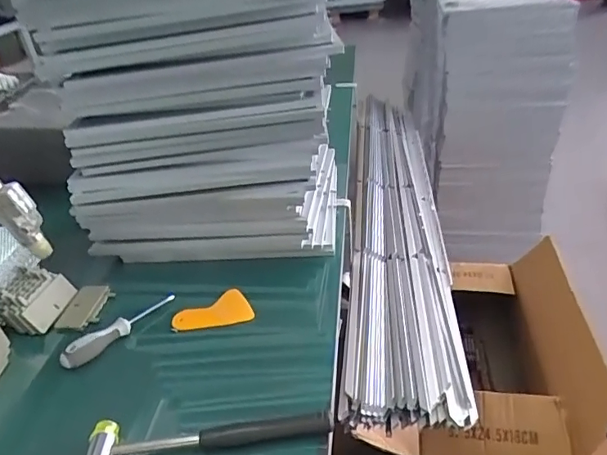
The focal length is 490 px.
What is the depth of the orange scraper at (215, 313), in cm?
67.2
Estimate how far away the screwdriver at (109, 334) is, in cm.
64.2
